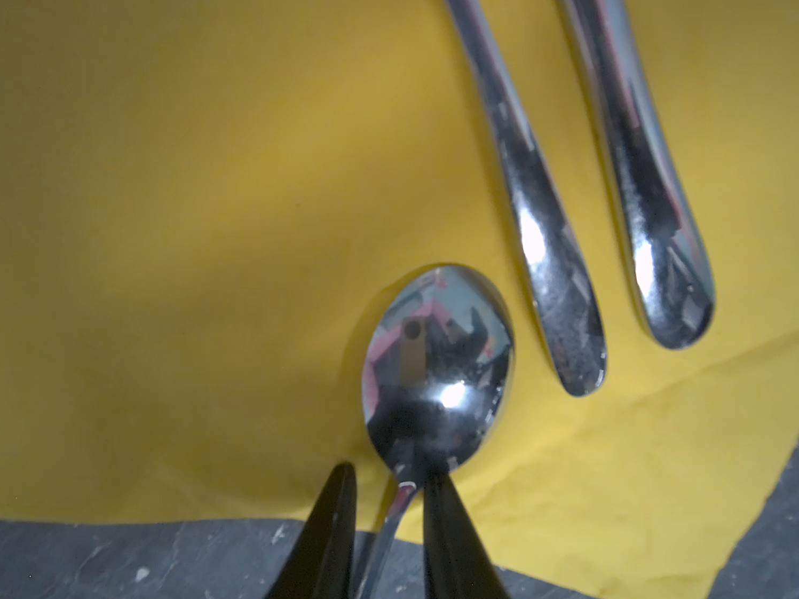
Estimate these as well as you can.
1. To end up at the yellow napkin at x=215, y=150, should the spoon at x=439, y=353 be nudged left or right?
left
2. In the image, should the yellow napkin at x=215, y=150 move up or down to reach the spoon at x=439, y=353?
down
